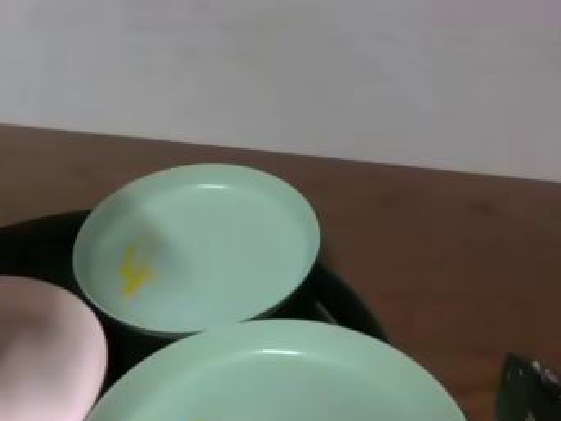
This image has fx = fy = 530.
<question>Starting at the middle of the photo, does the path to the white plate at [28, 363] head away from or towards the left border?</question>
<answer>towards</answer>
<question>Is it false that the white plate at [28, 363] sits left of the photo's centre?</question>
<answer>no</answer>
